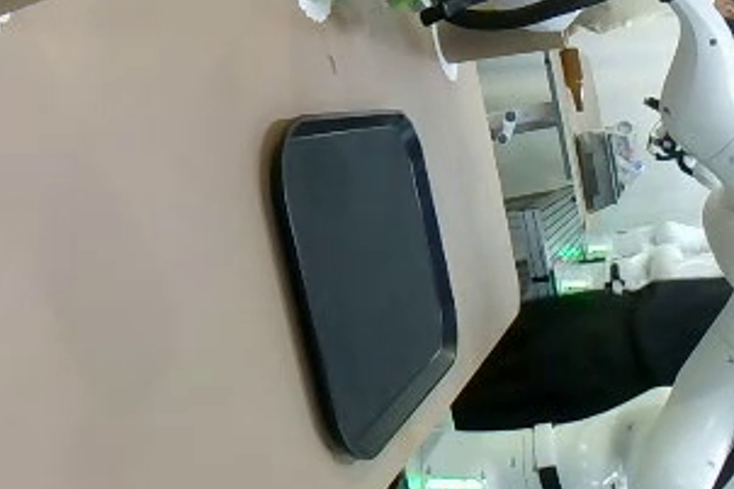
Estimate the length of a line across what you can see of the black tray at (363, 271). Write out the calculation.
Real size ≈ 26.6 cm
Edges: (332, 115), (400, 429)
Size in pixels = √((400 - 332)² + (429 - 115)²) = 321 px
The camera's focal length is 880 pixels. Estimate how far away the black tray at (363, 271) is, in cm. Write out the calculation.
Distance = focal length × real size / size in pixels = 880 × 26.6 / 321 = 72.9 cm
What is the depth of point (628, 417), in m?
1.172
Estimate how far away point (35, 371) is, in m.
0.357
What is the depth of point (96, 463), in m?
0.389
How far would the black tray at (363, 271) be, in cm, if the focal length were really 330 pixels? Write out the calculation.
Distance = focal length × real size / size in pixels = 330 × 26.6 / 321 = 27.3 cm
